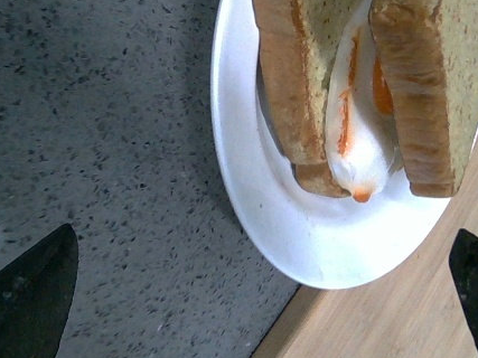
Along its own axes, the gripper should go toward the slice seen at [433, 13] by 45 mm right and 43 mm up.
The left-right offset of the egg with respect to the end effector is 48 mm right.
